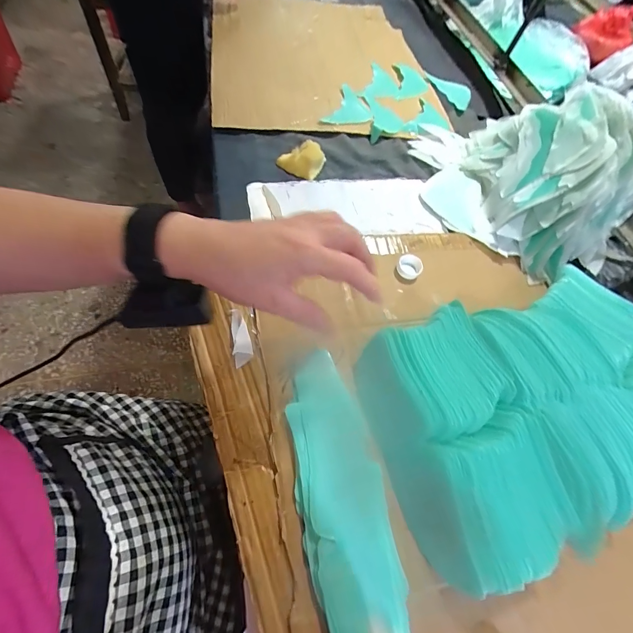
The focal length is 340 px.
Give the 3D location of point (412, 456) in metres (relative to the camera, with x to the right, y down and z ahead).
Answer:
(0.090, 0.132, 0.318)

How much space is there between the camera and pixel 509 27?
0.711 metres

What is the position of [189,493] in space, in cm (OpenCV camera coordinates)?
(-14.5, 20.3, 38.6)

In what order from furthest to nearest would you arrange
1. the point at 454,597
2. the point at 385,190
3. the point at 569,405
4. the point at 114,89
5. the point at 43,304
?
the point at 114,89
the point at 43,304
the point at 385,190
the point at 569,405
the point at 454,597

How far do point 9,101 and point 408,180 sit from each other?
6.965 ft

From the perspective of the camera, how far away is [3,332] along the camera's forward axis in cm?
107.3

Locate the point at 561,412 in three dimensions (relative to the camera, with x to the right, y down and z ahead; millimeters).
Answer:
(242, 95, 333)

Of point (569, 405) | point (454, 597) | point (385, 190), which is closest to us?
point (454, 597)

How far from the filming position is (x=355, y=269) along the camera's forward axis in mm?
267

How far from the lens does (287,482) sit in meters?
0.318

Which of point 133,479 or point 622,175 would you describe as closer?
point 133,479

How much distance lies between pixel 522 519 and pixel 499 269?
0.316m

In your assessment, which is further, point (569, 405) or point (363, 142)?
point (363, 142)

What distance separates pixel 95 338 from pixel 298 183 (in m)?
0.927

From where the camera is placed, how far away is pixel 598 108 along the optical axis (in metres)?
0.456

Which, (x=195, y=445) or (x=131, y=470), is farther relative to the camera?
(x=195, y=445)

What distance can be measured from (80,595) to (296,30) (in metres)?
0.980

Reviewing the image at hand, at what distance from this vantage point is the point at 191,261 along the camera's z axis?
248 millimetres

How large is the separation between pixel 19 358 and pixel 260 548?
1169 millimetres

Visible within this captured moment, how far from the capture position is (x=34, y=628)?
0.726 feet

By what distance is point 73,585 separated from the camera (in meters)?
0.258

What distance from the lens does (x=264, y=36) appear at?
692 mm

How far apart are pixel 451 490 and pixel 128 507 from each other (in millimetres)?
296
